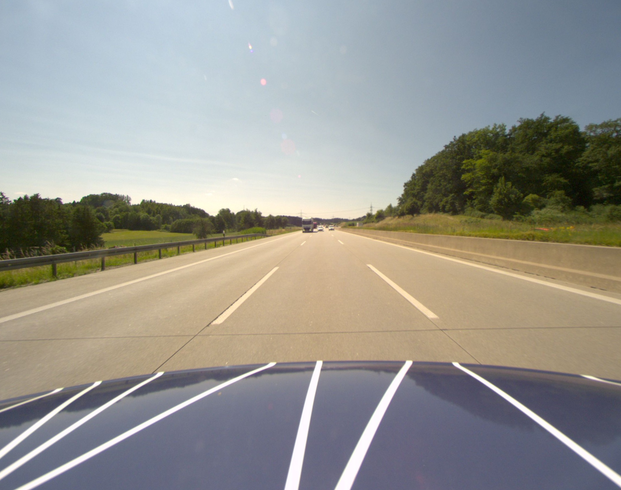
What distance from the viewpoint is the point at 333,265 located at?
1110cm

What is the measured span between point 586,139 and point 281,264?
89928 millimetres

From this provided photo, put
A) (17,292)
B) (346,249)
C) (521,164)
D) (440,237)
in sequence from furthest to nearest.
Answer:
(521,164) → (346,249) → (440,237) → (17,292)

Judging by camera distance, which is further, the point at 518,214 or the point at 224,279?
the point at 518,214

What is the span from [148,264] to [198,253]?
502 centimetres

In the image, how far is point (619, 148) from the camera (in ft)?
164

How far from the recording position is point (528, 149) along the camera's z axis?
7280 centimetres

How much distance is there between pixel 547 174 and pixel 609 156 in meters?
11.2

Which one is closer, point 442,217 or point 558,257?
point 558,257

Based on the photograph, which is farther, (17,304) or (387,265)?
(387,265)

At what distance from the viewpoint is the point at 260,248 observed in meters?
21.1

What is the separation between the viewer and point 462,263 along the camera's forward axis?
34.0ft

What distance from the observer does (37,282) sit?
9499 mm

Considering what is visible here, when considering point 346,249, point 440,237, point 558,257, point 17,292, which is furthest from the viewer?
point 346,249

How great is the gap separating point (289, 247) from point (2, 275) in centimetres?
1497

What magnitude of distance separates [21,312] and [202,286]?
3.63 metres

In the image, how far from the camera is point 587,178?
64.8 meters

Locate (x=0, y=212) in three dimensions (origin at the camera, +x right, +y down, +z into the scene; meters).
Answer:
(-67.38, -7.19, 59.93)

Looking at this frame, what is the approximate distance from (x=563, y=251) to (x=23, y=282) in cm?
1586

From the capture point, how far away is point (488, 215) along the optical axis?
70.2 metres

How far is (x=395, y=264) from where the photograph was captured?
1076 cm

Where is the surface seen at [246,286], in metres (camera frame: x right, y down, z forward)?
(-1.81, 1.17, 7.67)

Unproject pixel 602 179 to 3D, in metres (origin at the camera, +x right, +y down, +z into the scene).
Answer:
(63.96, -14.36, 54.77)
